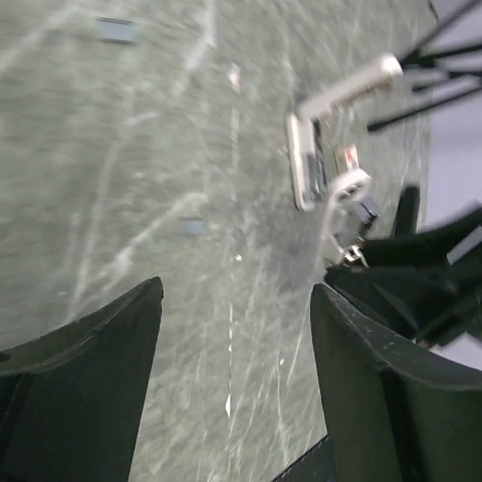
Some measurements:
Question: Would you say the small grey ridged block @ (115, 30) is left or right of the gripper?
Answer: Left.

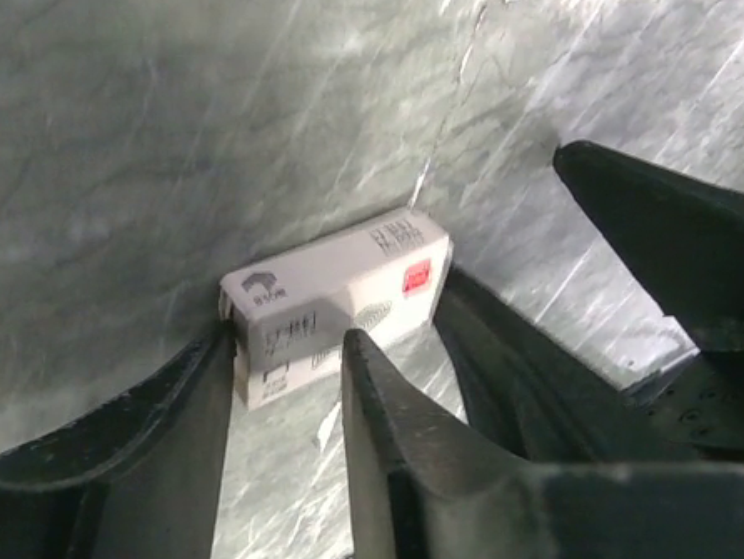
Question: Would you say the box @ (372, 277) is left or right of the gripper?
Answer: Right.

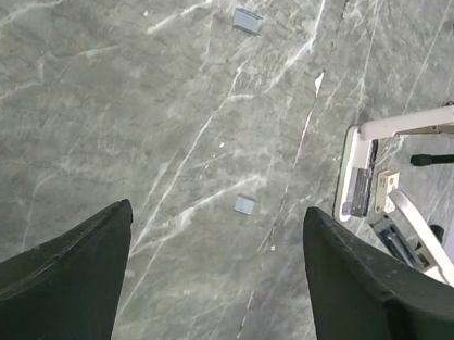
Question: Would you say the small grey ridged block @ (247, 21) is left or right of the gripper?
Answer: Right.

